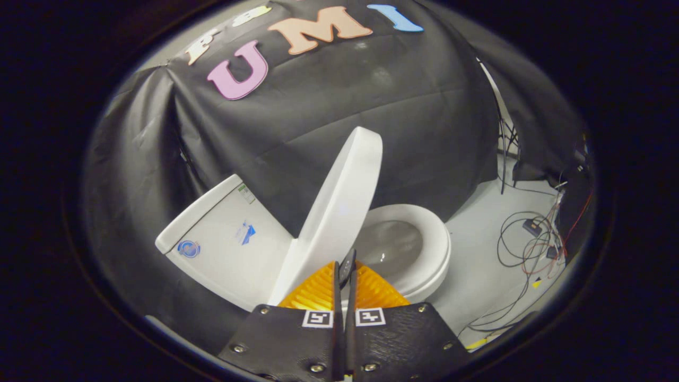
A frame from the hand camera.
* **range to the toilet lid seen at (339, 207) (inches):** 5.0
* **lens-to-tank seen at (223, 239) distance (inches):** 12.9
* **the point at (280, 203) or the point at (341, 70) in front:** point at (341, 70)
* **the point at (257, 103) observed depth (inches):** 21.9
